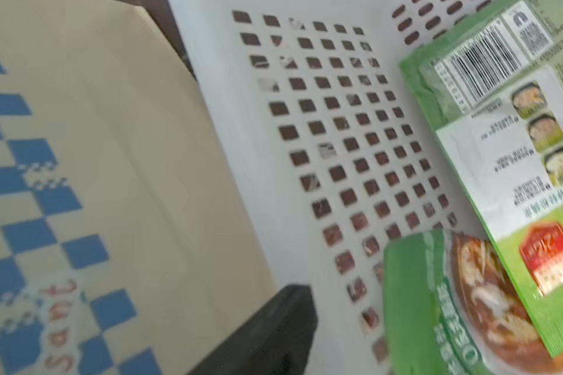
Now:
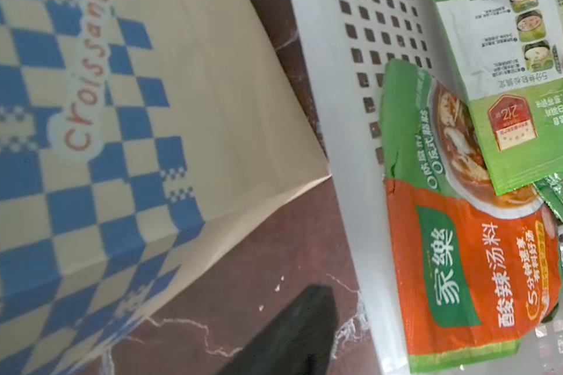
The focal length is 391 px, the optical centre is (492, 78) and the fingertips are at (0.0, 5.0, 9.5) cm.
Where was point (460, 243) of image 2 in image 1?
out of view
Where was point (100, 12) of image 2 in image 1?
[66, 309]
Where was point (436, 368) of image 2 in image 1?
out of view
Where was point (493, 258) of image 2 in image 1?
out of view
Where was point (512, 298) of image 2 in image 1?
out of view
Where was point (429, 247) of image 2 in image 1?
out of view
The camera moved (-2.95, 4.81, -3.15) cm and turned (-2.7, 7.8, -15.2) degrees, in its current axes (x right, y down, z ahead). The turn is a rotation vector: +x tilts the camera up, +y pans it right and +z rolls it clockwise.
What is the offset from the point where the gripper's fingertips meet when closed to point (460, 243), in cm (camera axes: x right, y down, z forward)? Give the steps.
Match in image 1: out of view, so can't triangulate
Estimated depth ≈ 17.8 cm
Right of the camera ≈ -1.5 cm
Down from the camera ≈ 7.1 cm
From the fingertips = (right, down, depth) - fingertips = (-1.5, 7.1, 17.8) - (0.0, 5.0, 9.5) = (-1.5, 2.1, 8.3) cm
Is that point where the fingertips would close? no
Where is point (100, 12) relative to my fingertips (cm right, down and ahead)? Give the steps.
Match in image 1: (66, 309)
Lens distortion: small
With the camera's turn undone = (66, 309) rotated by (2.7, -7.8, 15.2) degrees = (-115, 181)
Parallax in x = -115 - 100 = -215 px
Pixels from centre = -115 - 492 = -607 px
Depth = (focal length * move right - pixels from centre * move ahead) / parallax = (391 * (-2.95) - (-607) * (-3.15)) / (-215) = (-1153.45 - 1912.05) / (-215) = -3065.5 / (-215) = 14.3 cm
Right of the camera = (x - centre x) * depth / focal length = (100 - 492) * 14.3 / 391 = -14.3 cm
Down from the camera = (y - centre y) * depth / focal length = (12 - 78) * 14.3 / 391 = -2.4 cm
From the fingertips = (right, down, depth) - fingertips = (-14.3, -2.4, 14.3) - (0.0, 5.0, 9.5) = (-14.3, -7.4, 4.8) cm
Is that point where the fingertips would close? no
